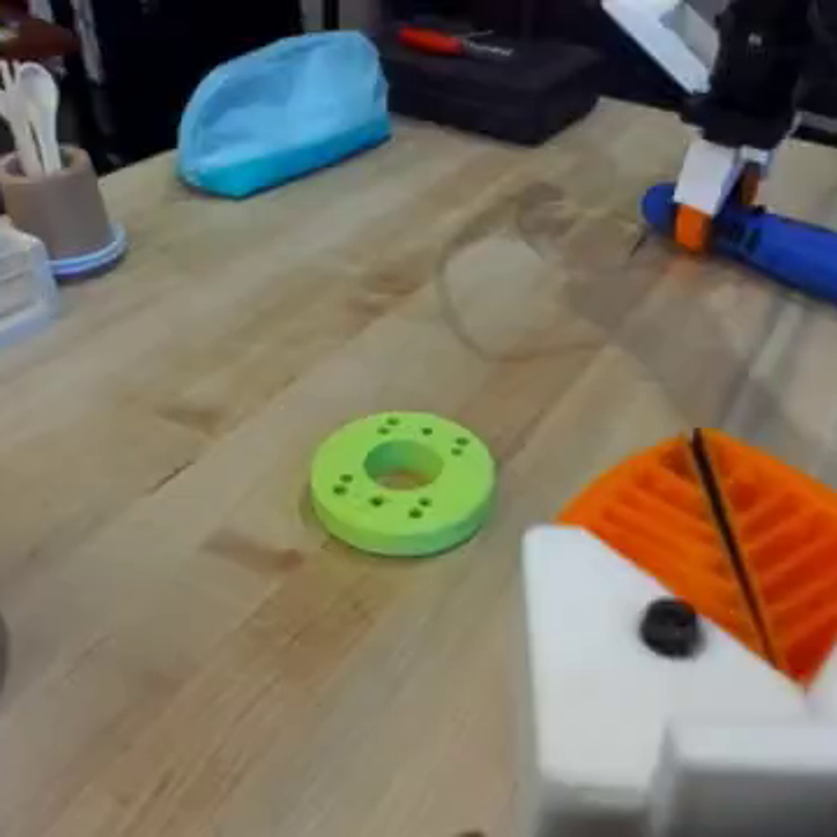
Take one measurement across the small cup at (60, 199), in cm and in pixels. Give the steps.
Real size ≈ 5.5 cm
Endpoints: (11, 218), (96, 187)
Size in the image = √((96 - 11)² + (218 - 187)²) = 90 px
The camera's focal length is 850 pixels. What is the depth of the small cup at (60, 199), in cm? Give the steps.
Depth = focal length × real size / size in the image = 850 × 5.5 / 90 = 51.9 cm
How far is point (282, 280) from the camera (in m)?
0.581
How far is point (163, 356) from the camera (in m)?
0.500
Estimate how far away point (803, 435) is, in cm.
47.8
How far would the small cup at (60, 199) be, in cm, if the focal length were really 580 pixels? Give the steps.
Depth = focal length × real size / size in the image = 580 × 5.5 / 90 = 35.4 cm
